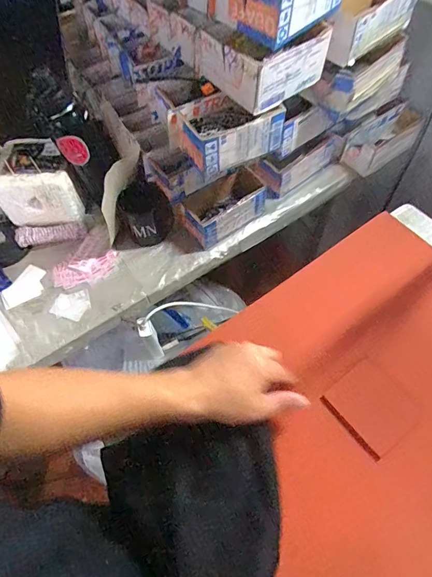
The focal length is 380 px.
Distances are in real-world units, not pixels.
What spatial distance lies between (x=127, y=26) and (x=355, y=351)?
2.319 feet

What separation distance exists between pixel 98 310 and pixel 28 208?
0.256 meters

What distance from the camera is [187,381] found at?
402mm

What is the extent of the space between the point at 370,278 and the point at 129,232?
1.457ft

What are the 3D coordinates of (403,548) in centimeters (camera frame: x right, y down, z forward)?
(19.3, 26.8, 39.4)

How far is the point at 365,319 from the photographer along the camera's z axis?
0.524 m

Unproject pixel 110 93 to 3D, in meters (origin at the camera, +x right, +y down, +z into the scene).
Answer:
(-0.212, -0.391, 0.767)

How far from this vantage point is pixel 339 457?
0.433 m

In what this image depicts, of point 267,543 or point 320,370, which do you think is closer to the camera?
point 267,543

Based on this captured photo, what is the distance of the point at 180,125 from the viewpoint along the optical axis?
612mm

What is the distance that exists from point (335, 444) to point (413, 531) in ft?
0.358

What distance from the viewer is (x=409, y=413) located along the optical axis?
18.27 inches

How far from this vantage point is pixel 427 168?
2.850 ft

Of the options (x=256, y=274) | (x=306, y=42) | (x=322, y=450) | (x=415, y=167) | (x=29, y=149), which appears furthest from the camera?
(x=256, y=274)

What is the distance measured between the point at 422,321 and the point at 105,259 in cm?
56.1

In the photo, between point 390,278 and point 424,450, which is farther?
point 390,278

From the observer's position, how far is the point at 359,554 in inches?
15.40

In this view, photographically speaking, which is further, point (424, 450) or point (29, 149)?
point (29, 149)

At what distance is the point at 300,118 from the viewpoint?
2.350ft

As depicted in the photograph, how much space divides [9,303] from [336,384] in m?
0.614

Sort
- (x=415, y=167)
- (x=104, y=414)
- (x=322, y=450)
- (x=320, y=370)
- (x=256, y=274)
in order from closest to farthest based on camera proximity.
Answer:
1. (x=104, y=414)
2. (x=322, y=450)
3. (x=320, y=370)
4. (x=415, y=167)
5. (x=256, y=274)

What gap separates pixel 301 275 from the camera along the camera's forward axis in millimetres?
563

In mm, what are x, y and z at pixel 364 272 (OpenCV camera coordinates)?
(221, -24, 566)
